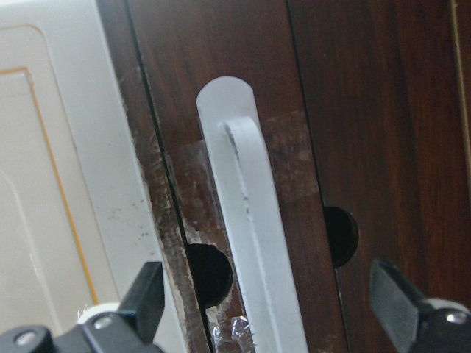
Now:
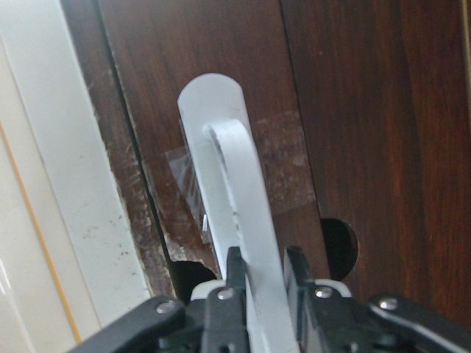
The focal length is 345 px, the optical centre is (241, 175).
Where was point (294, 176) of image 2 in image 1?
[300, 170]
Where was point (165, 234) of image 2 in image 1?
[183, 218]
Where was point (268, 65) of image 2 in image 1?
[278, 66]
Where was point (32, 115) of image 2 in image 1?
[68, 106]
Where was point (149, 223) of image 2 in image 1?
[168, 206]
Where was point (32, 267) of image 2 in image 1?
[61, 244]
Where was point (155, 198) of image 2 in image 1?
[175, 187]
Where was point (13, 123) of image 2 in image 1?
[51, 112]
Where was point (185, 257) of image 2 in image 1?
[200, 240]
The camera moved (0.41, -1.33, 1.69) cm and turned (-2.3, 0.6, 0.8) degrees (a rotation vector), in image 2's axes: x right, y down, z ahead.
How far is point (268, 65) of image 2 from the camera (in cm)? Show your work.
Same point in image 1: (278, 66)
Lens distortion: small
With the camera's turn undone = (278, 66) rotated by (2.3, -0.6, -0.8) degrees = (273, 50)
Disparity in y = 50 - 65 = -15 px
Pixels from centre = 50 - 175 = -125 px
Depth = (focal length · move down - pixels from centre · move ahead) / disparity = (345 · (-1.33) - (-125) · 1.69) / (-15) = (-458.85 - (-211.25)) / (-15) = -247.6 / (-15) = 16.5 cm
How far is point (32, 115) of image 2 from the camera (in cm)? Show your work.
Same point in image 1: (68, 106)
Lens distortion: small
With the camera's turn undone = (68, 106) rotated by (2.3, -0.6, -0.8) degrees = (61, 94)
Disparity in x = 61 - 32 = 29 px
Pixels from centre = 61 - 241 = -180 px
Depth = (focal length · move right - pixels from centre · move ahead) / disparity = (345 · 0.41 - (-180) · 1.69) / 29 = (141.45 - (-304.2)) / 29 = 445.65 / 29 = 15.4 cm
